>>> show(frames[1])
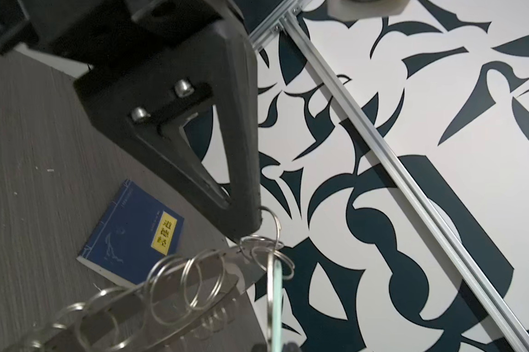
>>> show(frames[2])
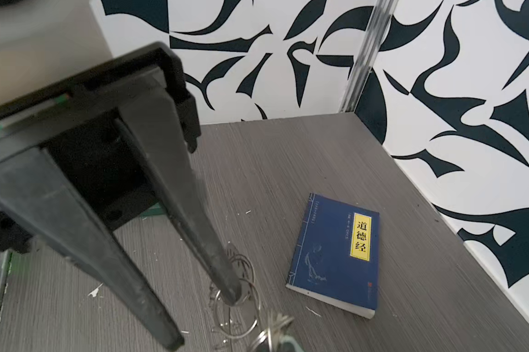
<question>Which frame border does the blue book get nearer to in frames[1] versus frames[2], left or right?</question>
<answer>left</answer>
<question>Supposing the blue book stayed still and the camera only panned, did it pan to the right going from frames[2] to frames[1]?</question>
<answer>yes</answer>
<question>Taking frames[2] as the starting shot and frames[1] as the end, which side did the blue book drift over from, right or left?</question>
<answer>right</answer>
